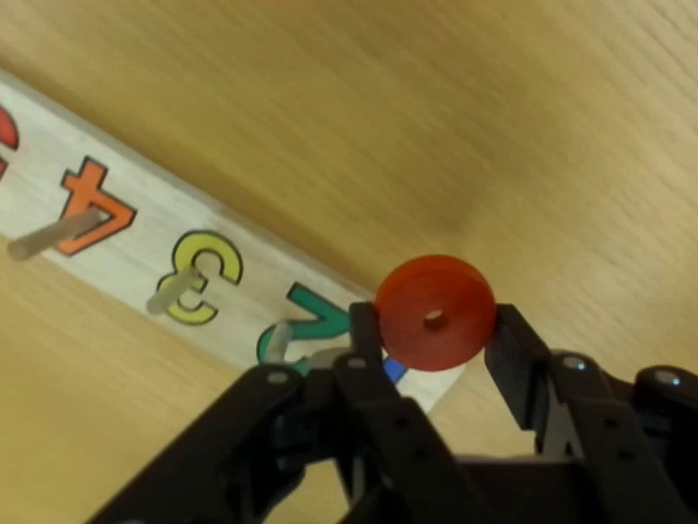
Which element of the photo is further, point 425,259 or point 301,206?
point 301,206

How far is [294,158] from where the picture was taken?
0.192m

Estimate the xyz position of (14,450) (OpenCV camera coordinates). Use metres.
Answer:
(-0.162, 0.091, 0.255)

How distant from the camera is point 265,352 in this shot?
0.205 m

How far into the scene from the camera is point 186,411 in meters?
0.238

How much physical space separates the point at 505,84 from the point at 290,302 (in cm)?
10.7

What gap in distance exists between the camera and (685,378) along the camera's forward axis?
0.119 metres

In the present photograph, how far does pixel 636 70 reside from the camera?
17.2 cm

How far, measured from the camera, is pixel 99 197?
0.191 metres

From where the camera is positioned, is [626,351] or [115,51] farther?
[626,351]

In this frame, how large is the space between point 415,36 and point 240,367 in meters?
0.138

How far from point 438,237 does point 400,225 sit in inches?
0.58

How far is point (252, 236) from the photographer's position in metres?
0.191

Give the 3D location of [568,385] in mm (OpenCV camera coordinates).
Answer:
(48, 27, 117)

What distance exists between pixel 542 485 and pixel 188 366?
0.172 m

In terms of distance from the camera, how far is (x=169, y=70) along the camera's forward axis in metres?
0.184

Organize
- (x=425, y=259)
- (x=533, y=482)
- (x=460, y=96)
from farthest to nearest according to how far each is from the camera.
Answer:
(x=460, y=96) > (x=425, y=259) > (x=533, y=482)
